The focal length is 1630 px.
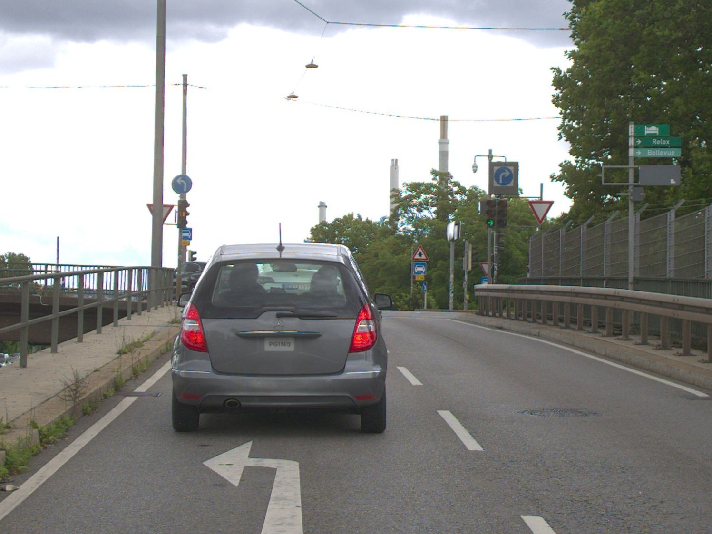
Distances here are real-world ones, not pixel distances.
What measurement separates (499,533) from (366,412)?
12.2 ft

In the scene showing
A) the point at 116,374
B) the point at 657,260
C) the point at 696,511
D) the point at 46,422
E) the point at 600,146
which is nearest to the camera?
the point at 696,511

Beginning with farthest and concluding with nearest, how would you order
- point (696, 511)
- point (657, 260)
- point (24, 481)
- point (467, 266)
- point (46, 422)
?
point (467, 266) → point (657, 260) → point (46, 422) → point (24, 481) → point (696, 511)

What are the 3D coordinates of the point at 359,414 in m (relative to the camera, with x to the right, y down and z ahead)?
(0.02, 1.16, 12.88)

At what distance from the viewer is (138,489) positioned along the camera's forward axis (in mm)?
10392

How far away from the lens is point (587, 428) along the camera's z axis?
14.2 meters

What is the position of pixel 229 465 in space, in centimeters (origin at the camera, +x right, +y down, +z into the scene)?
(-88, 137, 1135)

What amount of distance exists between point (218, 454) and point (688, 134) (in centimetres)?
2322

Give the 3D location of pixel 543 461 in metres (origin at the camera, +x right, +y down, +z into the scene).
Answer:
(1.38, 1.42, 12.01)

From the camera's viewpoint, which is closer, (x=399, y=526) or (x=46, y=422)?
(x=399, y=526)

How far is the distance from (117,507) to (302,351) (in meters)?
3.22

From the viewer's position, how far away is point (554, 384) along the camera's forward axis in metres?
18.8

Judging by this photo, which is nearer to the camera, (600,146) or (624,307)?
(624,307)

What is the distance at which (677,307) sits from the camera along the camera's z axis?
23123 millimetres

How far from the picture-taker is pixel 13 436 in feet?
38.4

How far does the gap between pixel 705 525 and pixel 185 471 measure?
360cm

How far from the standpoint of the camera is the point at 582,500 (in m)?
10.2

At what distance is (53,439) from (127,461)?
0.78 metres

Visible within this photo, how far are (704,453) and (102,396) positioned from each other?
5.61 meters

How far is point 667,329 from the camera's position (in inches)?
1053

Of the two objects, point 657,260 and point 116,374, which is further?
point 657,260

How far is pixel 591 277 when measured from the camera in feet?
111

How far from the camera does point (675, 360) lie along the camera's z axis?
839 inches
